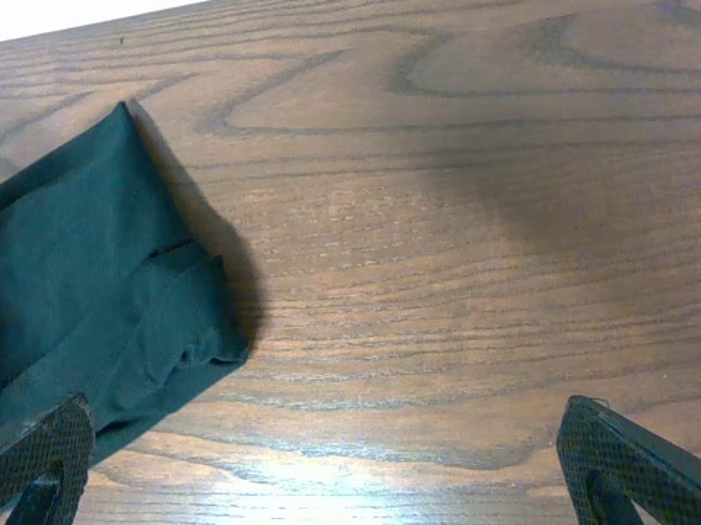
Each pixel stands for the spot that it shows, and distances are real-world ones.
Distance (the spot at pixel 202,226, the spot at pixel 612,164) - 26.1 cm.
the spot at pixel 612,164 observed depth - 28.7 cm.
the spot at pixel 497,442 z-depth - 26.6 cm.
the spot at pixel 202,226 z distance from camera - 32.0 cm.
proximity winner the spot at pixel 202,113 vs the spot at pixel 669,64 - The spot at pixel 669,64.
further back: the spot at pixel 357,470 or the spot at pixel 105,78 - The spot at pixel 105,78.
